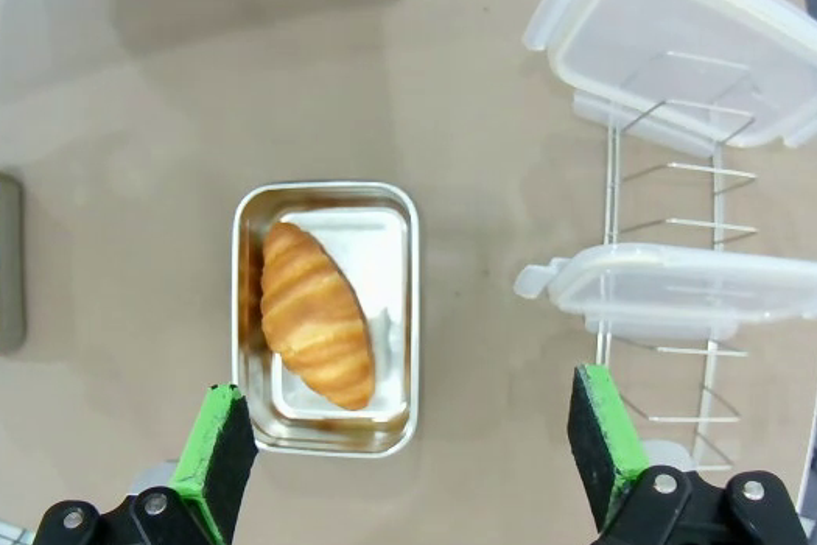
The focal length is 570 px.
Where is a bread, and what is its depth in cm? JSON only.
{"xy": [315, 326], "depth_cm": 38.0}
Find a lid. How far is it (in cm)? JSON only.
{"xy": [685, 41], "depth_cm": 29.7}
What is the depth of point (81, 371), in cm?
45.0
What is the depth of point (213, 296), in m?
0.44
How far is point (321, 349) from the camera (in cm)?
38.2
